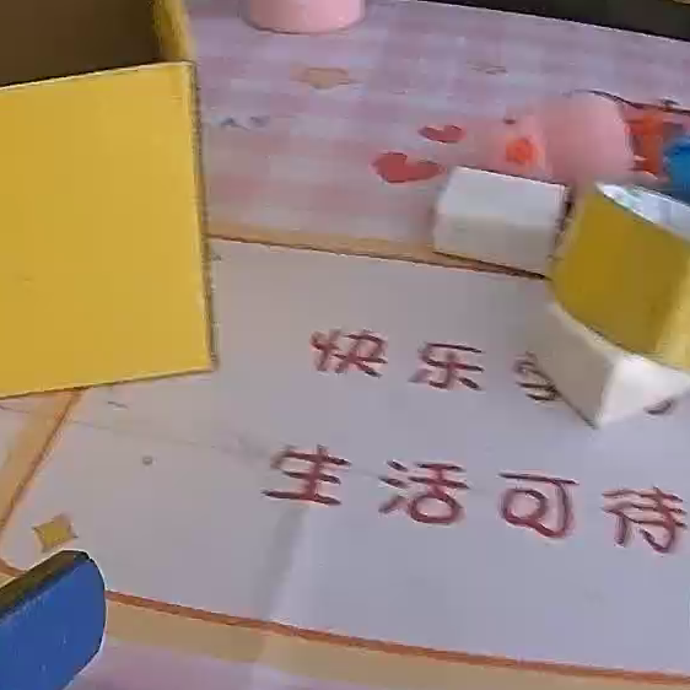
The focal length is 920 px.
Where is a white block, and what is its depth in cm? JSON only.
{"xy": [607, 375], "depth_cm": 30.4}
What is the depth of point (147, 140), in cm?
26.5
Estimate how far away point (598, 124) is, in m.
0.407
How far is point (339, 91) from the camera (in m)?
0.529
